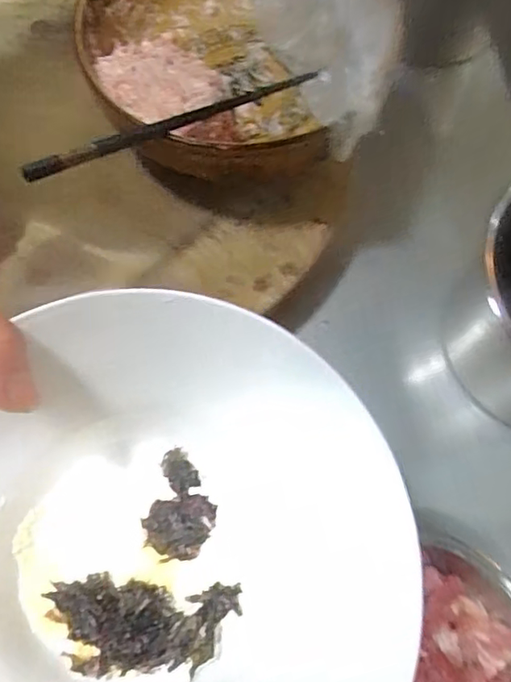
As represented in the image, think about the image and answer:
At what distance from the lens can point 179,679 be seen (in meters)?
0.23

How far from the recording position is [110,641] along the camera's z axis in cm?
23.0

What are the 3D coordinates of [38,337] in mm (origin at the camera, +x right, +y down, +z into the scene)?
(-87, -2, 225)

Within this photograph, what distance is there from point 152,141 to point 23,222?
118mm

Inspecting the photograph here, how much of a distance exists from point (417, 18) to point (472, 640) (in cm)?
53.6

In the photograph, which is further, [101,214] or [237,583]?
[101,214]

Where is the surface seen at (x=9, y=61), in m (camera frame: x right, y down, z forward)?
(-0.184, -0.208, 0.411)

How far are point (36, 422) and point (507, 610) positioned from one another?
0.892ft

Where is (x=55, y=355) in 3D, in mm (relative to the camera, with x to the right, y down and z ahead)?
(-83, 6, 232)

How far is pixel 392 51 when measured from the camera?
12.50 inches

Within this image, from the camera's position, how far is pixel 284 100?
0.38 metres

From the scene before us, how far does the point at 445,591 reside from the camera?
1.057 feet

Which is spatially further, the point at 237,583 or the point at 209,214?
the point at 209,214

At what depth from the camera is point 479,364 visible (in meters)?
0.37

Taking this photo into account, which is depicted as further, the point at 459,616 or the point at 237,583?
the point at 459,616

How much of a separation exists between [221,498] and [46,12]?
0.38 m

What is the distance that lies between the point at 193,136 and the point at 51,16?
0.20m

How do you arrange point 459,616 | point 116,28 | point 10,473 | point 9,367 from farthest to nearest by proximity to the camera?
1. point 116,28
2. point 459,616
3. point 10,473
4. point 9,367

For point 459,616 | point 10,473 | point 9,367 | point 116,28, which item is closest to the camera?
point 9,367

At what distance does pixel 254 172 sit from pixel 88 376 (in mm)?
167

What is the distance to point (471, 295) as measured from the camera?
374mm

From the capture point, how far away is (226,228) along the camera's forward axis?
1.194ft

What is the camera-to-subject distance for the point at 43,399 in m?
0.24
